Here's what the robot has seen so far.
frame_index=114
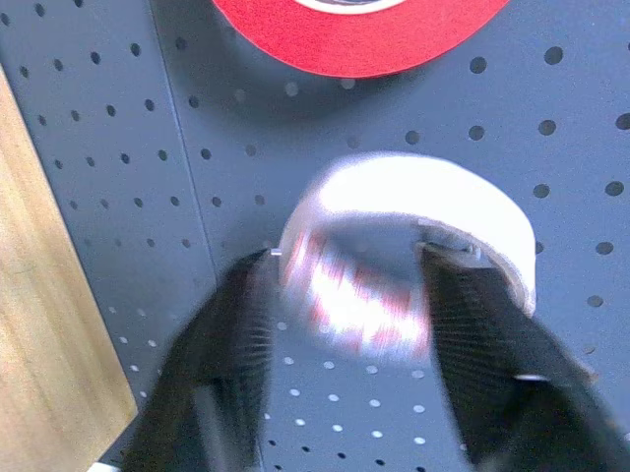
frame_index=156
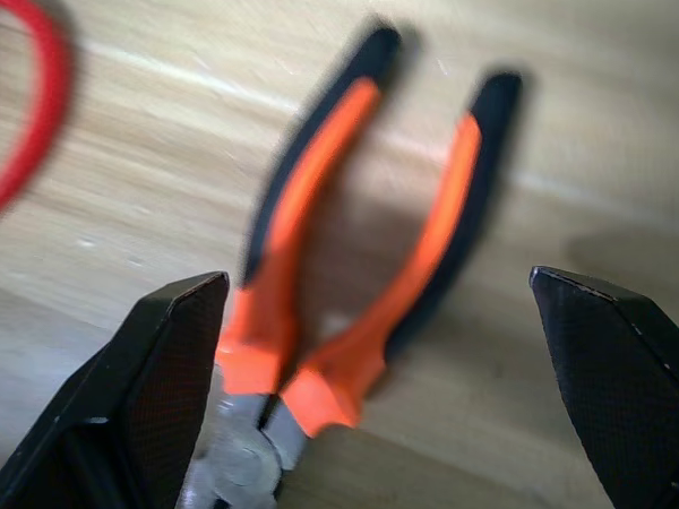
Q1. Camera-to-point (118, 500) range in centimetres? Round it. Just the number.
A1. 6

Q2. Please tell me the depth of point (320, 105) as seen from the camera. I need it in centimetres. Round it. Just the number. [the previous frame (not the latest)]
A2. 16

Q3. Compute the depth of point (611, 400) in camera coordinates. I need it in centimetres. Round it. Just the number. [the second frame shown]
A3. 7

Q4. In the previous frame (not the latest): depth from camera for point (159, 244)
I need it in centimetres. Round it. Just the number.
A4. 23

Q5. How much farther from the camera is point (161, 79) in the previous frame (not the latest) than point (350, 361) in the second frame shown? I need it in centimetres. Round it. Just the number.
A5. 7

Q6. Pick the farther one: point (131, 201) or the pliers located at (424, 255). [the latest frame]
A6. point (131, 201)

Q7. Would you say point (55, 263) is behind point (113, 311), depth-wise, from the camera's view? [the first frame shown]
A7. no

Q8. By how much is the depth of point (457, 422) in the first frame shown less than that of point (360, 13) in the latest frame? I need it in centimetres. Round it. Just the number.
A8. 5

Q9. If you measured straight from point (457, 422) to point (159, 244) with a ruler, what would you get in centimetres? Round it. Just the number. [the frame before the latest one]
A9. 20

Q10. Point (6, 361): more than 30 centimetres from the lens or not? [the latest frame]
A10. no

